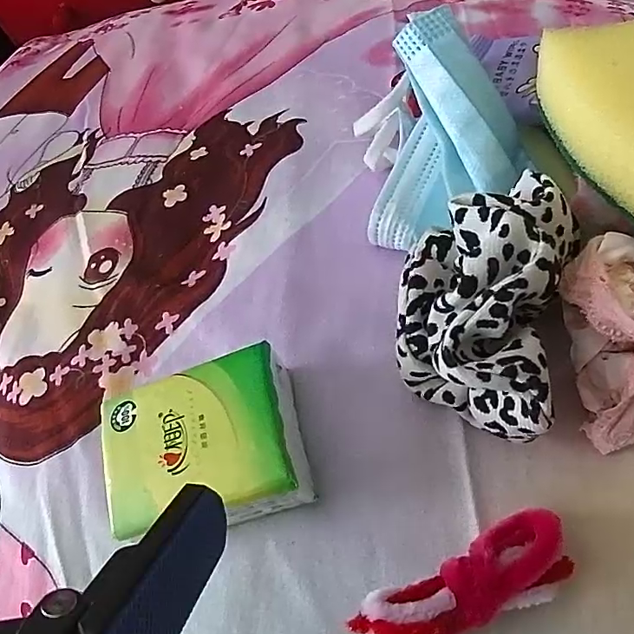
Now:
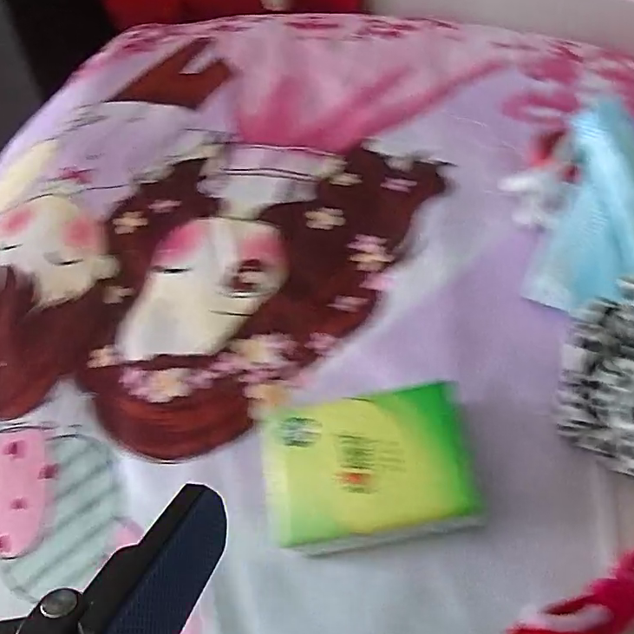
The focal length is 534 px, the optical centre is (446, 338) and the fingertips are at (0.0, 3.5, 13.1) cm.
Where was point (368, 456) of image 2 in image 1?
[182, 434]
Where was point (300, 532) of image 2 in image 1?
[126, 521]
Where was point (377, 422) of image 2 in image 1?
[198, 396]
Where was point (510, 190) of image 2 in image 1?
[361, 134]
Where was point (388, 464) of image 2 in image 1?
[202, 440]
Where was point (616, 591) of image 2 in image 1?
[469, 571]
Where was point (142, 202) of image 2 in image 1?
[14, 211]
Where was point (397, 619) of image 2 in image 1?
[240, 611]
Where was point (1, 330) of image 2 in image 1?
out of view
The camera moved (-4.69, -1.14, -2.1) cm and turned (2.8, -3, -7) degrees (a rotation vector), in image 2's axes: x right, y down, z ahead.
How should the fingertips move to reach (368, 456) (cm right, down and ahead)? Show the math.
In image 1: (182, 434)
Lens distortion: too large to triangulate
Depth by eye ≈ 16.1 cm
Right of the camera = (x − centre x) × depth ÷ focal length = (368 − 446) × 16.1 ÷ 534 = -2.4 cm
Down from the camera = (y − centre y) × depth ÷ focal length = (456 − 338) × 16.1 ÷ 534 = 3.6 cm
From the fingertips = (right, down, depth) − fingertips = (-2.4, 3.6, 16.1) − (0.0, 3.5, 13.1) = (-2.4, 0.1, 3.0) cm
Would closing now pinch that exact spot? no
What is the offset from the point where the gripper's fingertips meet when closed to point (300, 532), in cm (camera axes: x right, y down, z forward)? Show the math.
In image 1: (126, 521)
Lens distortion: too large to triangulate
Depth by eye ≈ 15.0 cm
Right of the camera ≈ -4.4 cm
Down from the camera ≈ 5.9 cm
From the fingertips = (right, down, depth) − fingertips = (-4.4, 5.9, 15.0) − (0.0, 3.5, 13.1) = (-4.4, 2.4, 1.9) cm
Would closing now pinch that exact spot? no
